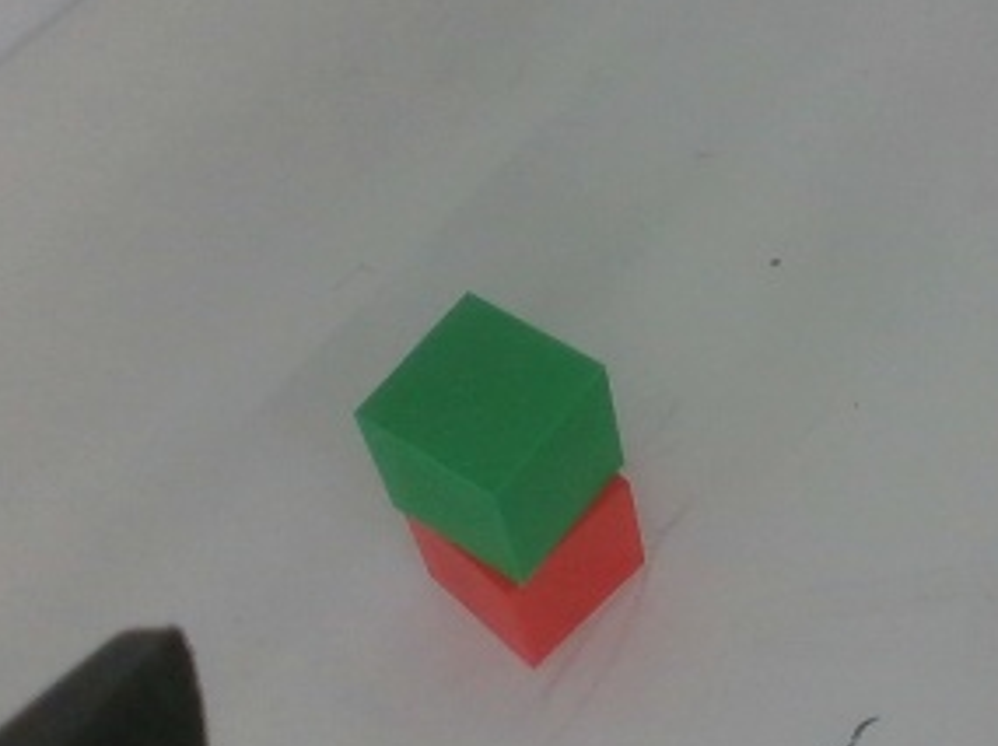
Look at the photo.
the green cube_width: 0.064 m
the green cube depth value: 0.421 m
